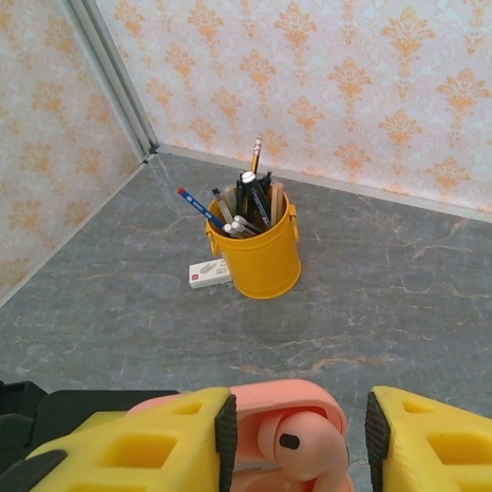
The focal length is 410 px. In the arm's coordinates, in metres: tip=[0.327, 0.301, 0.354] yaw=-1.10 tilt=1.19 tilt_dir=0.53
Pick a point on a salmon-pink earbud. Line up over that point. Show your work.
Salmon-pink earbud: at (292, 449)
Where the gripper would land: (306, 419)
Error right in the picture ~ -0.004 m
Error up in the picture ~ -0.006 m
Picture right, in the arm's axes = (cos(yaw), sin(yaw)) = (cos(-1.10), sin(-1.10)) = (0.454, -0.891)
Picture up, in the arm's axes = (-sin(yaw), cos(yaw)) = (0.891, 0.454)
Move = error right * picture right + error up * picture up = -0.004 * (0.454, -0.891) + (-0.006) * (0.891, 0.454) = (-0.007, 0.001) m
Target = tip + move = (0.327, 0.301) + (-0.007, 0.001) = (0.320, 0.302) m
Length of the move = sqrt((-0.007)**2 + 0.001**2) = 0.007 m
Lined up before the move (within 0.02 m)? 0.007 < 0.02, so yes
